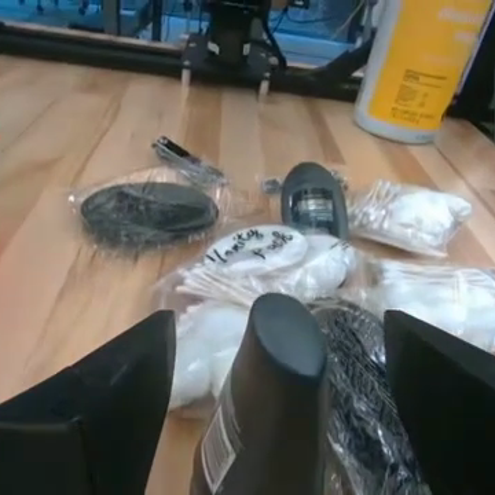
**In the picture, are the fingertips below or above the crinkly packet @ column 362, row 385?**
Above

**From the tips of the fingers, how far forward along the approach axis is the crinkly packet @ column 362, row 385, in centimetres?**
Around 6.2 centimetres

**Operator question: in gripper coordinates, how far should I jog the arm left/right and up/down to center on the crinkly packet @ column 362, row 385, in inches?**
1.5 inches right, 2.5 inches down

